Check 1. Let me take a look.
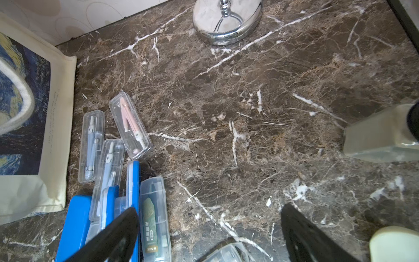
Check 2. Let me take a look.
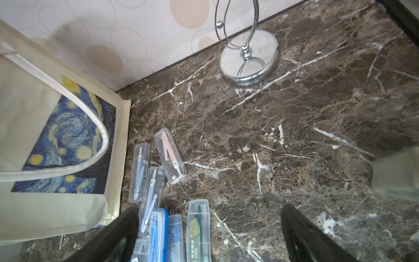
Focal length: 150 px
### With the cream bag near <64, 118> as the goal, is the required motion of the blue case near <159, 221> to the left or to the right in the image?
left

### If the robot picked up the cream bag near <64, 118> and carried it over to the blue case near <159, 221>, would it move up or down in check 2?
down

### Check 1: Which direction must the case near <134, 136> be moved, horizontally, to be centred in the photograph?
right

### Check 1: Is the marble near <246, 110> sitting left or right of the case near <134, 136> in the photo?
right

